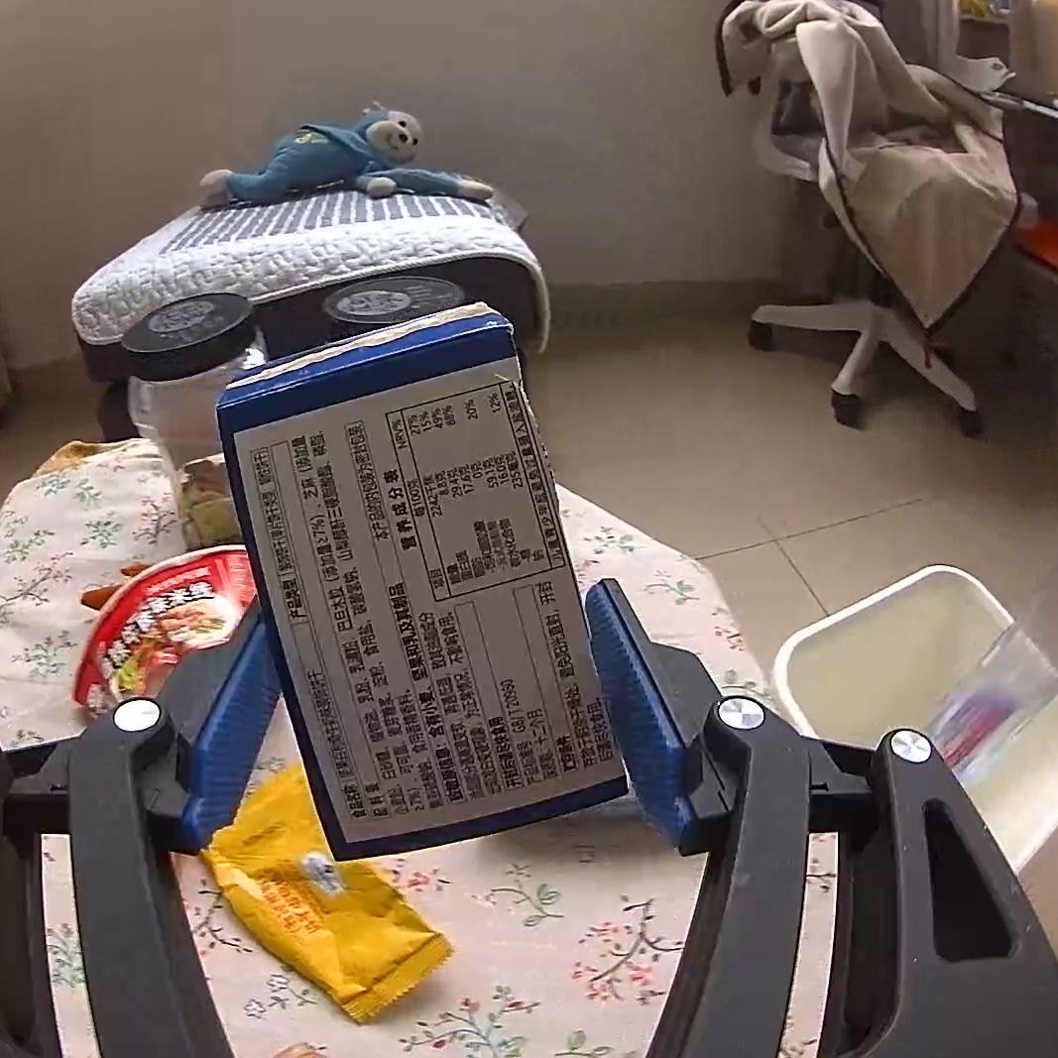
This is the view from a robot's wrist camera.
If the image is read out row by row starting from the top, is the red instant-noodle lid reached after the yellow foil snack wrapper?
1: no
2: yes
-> 1
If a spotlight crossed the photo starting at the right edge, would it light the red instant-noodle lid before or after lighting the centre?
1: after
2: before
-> 1
